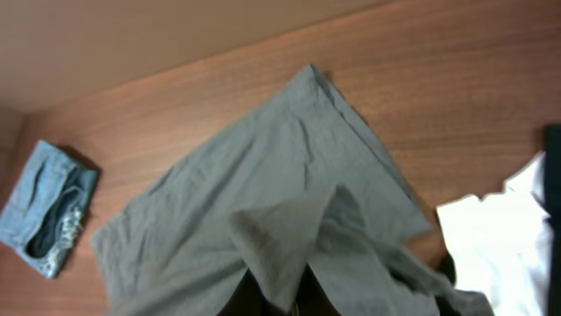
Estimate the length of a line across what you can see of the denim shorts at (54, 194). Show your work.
Real size ≈ 21.2 cm
Edges: (22, 258), (72, 159)
Size in the image = √((72 - 22)² + (258 - 159)²) = 111 px
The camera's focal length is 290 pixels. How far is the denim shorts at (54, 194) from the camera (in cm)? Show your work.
Distance = focal length × real size / size in the image = 290 × 21.2 / 111 = 55.4 cm
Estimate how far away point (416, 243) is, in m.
0.32
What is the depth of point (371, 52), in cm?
41.6
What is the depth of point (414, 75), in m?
0.38
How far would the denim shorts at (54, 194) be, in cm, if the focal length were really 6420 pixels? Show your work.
Distance = focal length × real size / size in the image = 6420 × 21.2 / 111 = 1226.2 cm
